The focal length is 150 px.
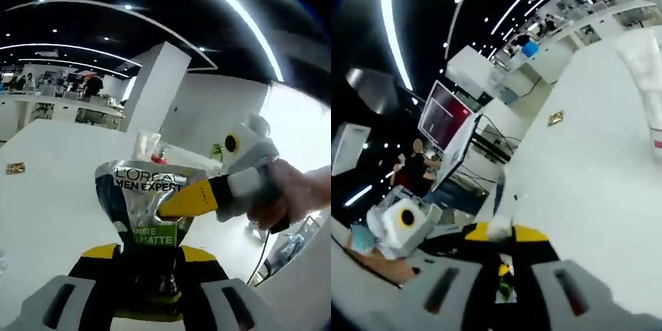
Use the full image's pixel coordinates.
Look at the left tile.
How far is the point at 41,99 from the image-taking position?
63.15 inches

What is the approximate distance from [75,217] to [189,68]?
157.79 inches

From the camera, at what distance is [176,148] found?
1.361 metres

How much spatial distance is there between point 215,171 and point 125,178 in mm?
1125

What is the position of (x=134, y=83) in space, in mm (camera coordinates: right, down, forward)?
(-597, -1749, 2696)

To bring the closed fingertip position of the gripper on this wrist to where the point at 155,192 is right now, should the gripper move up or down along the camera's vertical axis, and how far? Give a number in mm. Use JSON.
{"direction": "up", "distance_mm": 41}

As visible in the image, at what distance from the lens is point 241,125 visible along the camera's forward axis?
0.173m

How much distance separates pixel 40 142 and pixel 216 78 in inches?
132.61

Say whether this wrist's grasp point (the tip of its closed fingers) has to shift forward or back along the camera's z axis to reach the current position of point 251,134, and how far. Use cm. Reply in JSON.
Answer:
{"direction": "forward", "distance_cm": 4.0}

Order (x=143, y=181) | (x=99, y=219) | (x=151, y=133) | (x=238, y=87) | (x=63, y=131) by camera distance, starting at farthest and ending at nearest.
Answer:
1. (x=238, y=87)
2. (x=63, y=131)
3. (x=151, y=133)
4. (x=99, y=219)
5. (x=143, y=181)

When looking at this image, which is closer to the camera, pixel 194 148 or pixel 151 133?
pixel 151 133

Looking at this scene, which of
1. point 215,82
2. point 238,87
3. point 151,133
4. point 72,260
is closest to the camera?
point 72,260

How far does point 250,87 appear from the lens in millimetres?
2170

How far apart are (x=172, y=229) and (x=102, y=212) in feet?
0.809

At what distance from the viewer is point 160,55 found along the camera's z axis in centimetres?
217.7

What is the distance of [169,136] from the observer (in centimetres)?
352.1

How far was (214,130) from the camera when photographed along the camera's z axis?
2685 mm

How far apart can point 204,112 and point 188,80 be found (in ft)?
3.702

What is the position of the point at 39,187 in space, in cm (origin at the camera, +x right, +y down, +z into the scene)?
(-30.2, 4.6, 24.9)

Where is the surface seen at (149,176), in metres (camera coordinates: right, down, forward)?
(-0.013, 0.009, 0.117)

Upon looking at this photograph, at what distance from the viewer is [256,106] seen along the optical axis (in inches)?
82.63

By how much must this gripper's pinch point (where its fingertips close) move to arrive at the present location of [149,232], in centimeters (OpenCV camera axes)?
(0.3, -1.3, -1.7)

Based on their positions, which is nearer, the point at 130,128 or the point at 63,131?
the point at 63,131

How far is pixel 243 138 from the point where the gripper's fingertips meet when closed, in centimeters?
15.7

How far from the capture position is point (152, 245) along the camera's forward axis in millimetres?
97

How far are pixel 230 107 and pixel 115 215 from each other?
2944 millimetres

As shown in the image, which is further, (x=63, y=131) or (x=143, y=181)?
(x=63, y=131)
